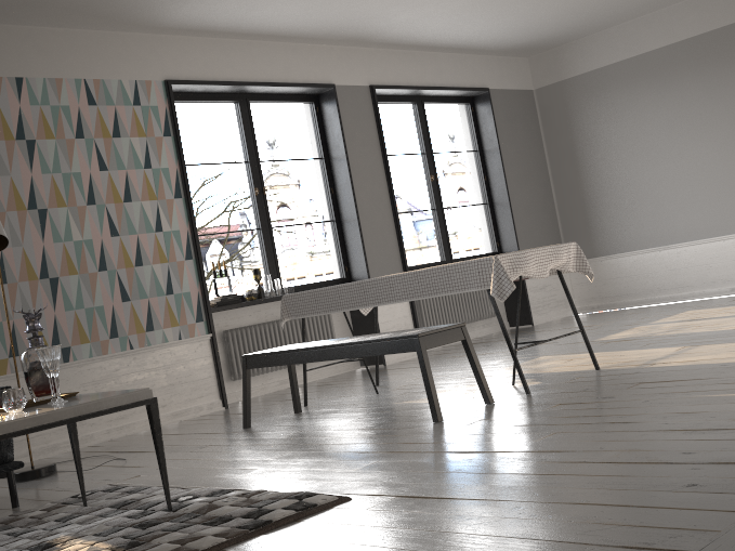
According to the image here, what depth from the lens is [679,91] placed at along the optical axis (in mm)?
9775

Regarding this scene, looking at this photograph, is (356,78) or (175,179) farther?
(356,78)

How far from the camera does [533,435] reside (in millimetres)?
4058

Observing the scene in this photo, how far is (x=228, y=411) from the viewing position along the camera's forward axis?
284 inches

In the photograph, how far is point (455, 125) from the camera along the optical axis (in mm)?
58995

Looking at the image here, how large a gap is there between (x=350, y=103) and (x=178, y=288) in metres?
2.65

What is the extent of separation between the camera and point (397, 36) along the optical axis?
894cm

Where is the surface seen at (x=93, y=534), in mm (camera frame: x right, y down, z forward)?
(-1021, 964, 3590)

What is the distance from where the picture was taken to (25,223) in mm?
6570

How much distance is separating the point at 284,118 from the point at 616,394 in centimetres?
4587

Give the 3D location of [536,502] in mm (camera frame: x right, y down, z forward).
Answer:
(516, 694, 2950)

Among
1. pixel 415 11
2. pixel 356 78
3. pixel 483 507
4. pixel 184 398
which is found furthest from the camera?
pixel 356 78

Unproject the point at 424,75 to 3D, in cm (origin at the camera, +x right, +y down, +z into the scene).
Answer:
(58, -204, 971)

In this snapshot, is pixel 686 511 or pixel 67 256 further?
pixel 67 256

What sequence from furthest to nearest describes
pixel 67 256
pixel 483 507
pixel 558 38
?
1. pixel 558 38
2. pixel 67 256
3. pixel 483 507

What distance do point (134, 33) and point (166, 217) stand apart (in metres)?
1.45

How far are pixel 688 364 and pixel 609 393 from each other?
78cm

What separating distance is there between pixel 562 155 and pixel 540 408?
6584mm

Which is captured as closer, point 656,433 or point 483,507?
point 483,507

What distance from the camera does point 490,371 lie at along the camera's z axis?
6.70m

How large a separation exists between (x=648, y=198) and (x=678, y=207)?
1.12 feet

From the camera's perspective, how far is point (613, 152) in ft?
34.1

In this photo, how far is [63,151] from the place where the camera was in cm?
683
